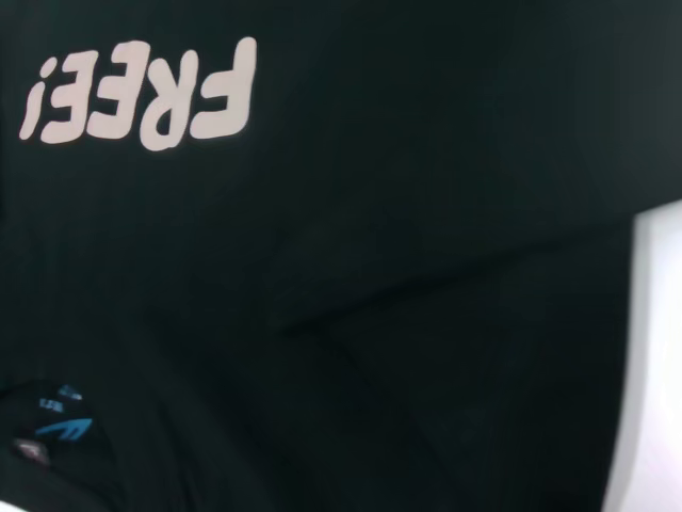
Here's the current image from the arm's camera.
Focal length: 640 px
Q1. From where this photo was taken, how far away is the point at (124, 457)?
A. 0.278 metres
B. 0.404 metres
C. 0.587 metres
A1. A. 0.278 metres

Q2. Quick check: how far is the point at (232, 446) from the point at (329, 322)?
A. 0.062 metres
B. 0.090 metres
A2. A. 0.062 metres

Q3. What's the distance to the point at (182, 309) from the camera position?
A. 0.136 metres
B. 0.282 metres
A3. B. 0.282 metres

